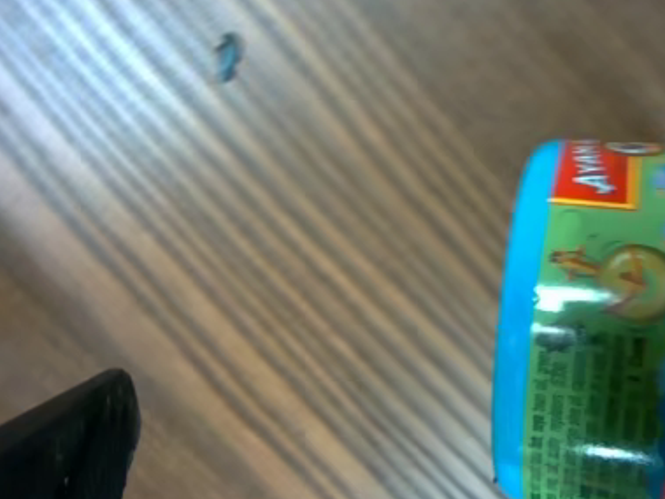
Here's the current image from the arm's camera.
Before approaching the metal can, the arm must first move 0.03 m right and 0.03 m up.
